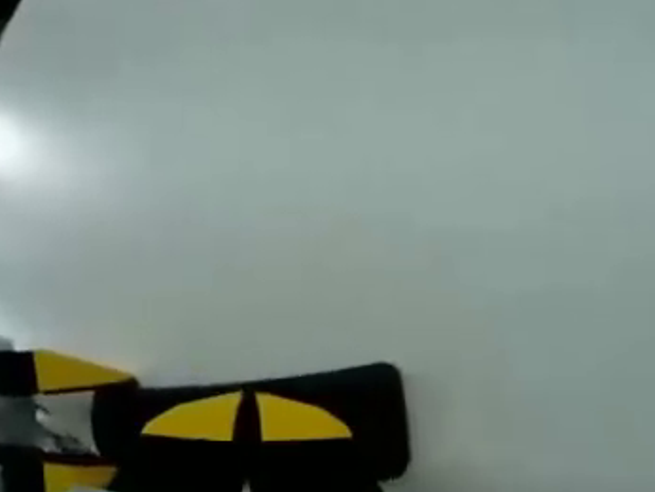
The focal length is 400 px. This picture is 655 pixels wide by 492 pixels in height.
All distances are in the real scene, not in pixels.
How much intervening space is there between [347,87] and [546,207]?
0.297 ft

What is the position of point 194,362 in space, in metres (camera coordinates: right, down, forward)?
(-0.056, 0.052, 0.162)

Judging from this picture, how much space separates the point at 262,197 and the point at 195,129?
6.2cm

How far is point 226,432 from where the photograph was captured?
8.4 cm

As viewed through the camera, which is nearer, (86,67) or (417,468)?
(417,468)

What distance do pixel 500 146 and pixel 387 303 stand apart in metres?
0.065

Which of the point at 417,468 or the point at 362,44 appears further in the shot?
the point at 362,44

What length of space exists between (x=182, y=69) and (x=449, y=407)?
218 mm

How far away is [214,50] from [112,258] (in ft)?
0.434

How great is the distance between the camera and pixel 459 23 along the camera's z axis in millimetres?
137

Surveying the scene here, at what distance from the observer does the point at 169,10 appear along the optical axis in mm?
231

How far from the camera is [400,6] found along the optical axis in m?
0.150

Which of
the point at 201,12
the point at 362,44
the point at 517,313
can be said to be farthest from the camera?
the point at 201,12

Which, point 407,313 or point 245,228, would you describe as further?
point 245,228

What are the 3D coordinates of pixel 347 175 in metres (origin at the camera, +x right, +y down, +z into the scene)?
(0.008, -0.026, 0.148)

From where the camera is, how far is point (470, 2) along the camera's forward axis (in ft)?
0.445

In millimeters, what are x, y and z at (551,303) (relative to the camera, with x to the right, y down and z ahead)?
(70, 19, 109)

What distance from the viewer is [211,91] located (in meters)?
0.191

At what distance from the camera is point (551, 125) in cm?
11.7

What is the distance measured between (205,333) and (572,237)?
5.70 inches

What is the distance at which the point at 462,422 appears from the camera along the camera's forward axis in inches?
4.48

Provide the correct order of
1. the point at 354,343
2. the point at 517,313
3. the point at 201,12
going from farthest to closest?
1. the point at 201,12
2. the point at 354,343
3. the point at 517,313

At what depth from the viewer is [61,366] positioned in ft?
0.478
